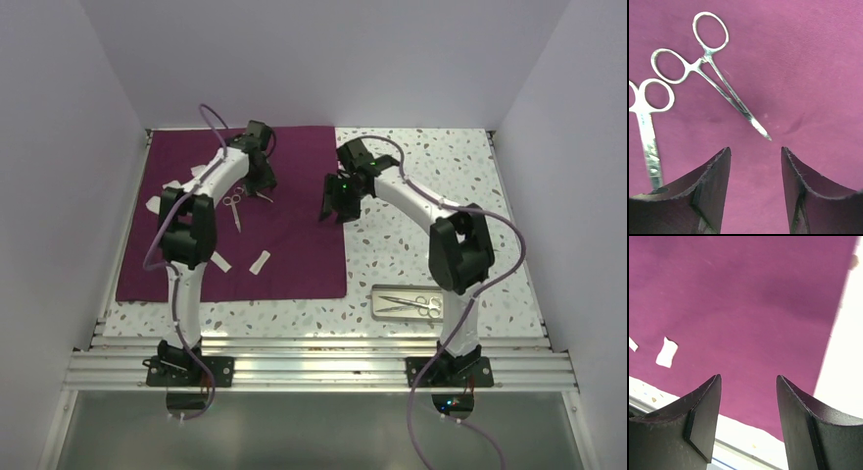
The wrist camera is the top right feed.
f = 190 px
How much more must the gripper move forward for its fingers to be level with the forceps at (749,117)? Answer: Roughly 3.8 cm.
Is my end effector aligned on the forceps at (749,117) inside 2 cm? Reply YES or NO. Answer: YES
